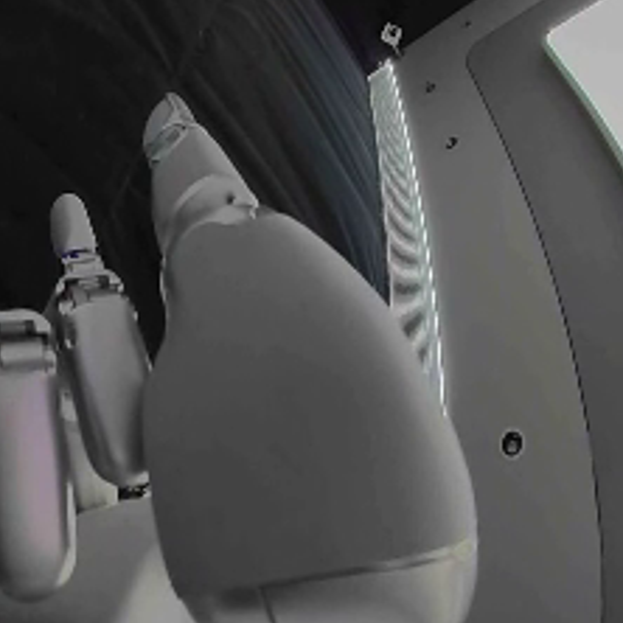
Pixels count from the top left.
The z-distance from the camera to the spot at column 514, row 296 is 1.53 m.
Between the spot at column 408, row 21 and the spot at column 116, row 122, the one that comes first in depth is the spot at column 116, row 122.
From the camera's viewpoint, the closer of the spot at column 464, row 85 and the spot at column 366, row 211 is the spot at column 366, row 211.
